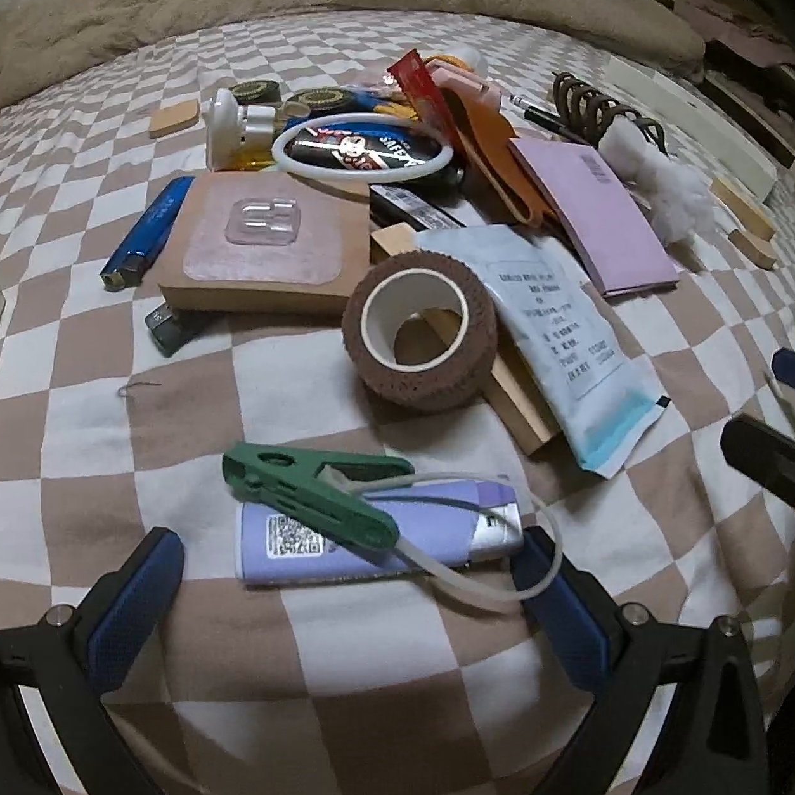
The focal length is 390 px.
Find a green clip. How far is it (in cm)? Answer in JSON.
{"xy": [275, 476], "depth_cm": 9.5}
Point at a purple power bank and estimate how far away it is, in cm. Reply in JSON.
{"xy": [278, 550], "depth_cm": 9.2}
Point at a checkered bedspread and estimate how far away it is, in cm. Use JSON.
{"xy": [352, 696], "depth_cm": 8.1}
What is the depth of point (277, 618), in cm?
9.1
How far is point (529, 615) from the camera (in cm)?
8.8
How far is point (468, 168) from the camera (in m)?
0.14
